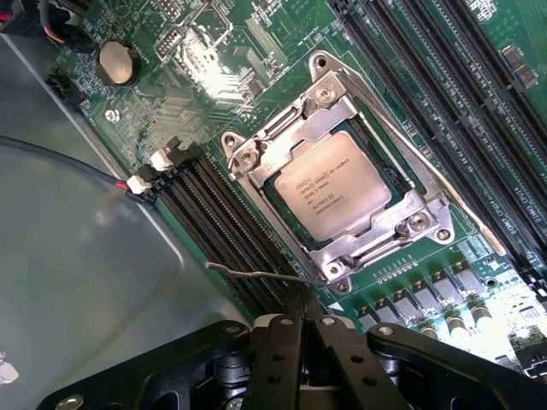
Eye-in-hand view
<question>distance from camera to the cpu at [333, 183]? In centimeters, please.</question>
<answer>15.3 centimetres</answer>
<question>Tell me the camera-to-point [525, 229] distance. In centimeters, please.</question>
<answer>13.9 centimetres</answer>
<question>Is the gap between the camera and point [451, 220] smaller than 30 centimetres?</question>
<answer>yep</answer>
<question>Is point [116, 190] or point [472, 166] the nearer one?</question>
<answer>point [472, 166]</answer>
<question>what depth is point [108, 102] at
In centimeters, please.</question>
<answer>18.3 centimetres</answer>
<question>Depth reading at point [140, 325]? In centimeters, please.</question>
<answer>15.1 centimetres</answer>
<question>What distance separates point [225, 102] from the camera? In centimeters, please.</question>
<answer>16.4 centimetres</answer>
